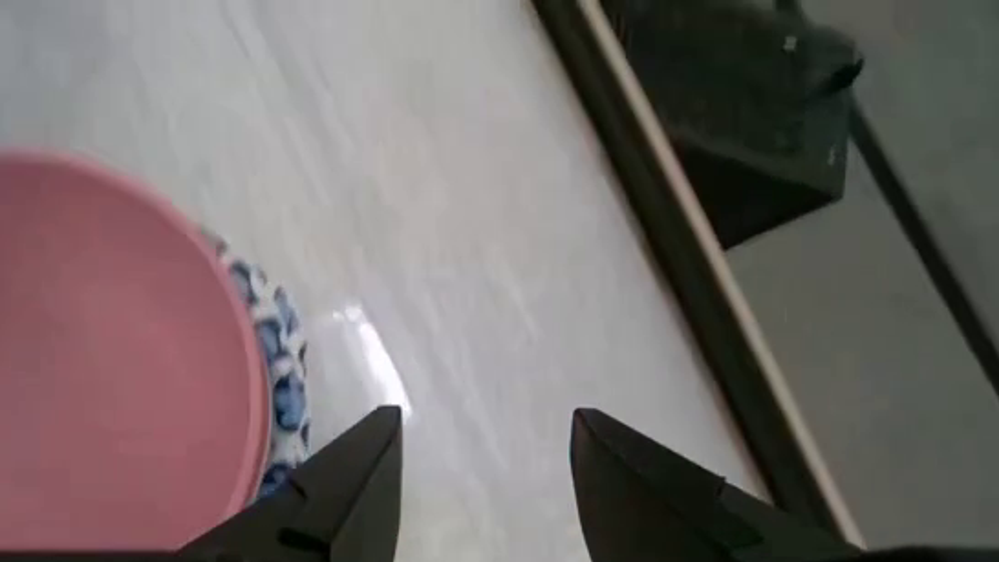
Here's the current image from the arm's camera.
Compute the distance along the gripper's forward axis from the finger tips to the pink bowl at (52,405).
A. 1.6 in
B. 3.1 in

B

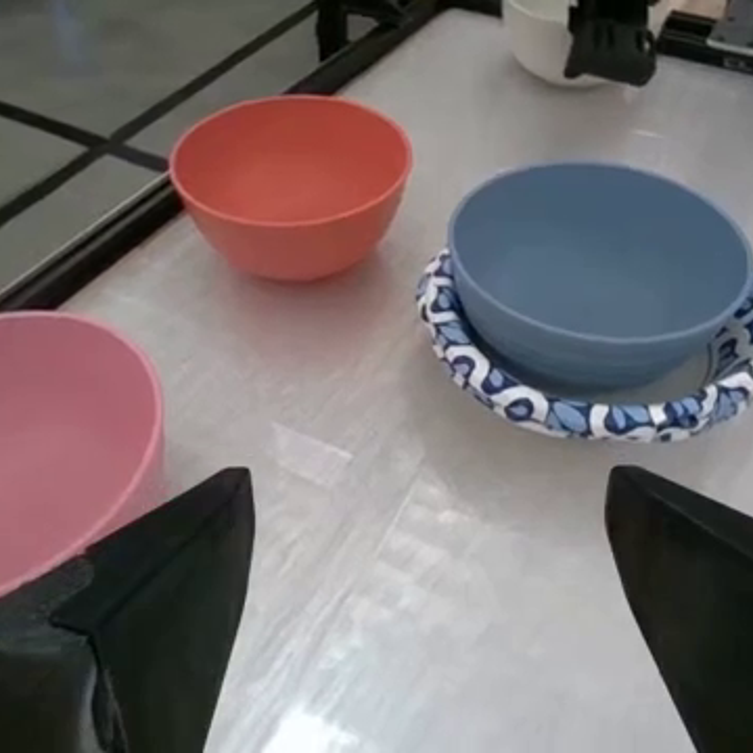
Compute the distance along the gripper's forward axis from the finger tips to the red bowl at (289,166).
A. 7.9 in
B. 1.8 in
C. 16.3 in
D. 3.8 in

C

